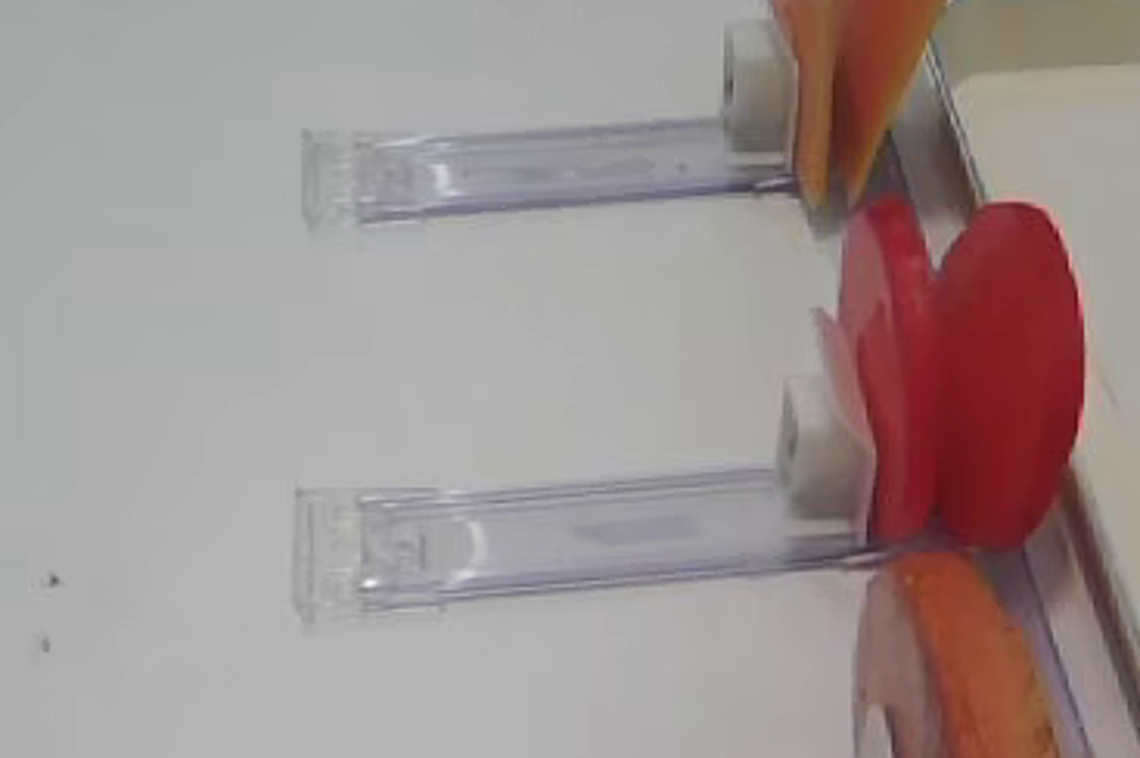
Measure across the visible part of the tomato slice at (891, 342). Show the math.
Real size ~ 7.8 cm
Edges: (875, 204), (915, 531)
Apparent size = sqrt((915 - 875)**2 + (531 - 204)**2) = 329 px
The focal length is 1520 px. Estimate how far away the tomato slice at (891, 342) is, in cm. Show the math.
Depth = focal length * real size / apparent size = 1520 * 7.8 / 329 = 36.0 cm
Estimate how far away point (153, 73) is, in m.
0.52
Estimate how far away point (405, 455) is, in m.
0.41
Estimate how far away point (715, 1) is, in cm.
53.9
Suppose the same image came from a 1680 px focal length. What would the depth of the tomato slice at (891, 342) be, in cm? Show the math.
Depth = focal length * real size / apparent size = 1680 * 7.8 / 329 = 39.8 cm
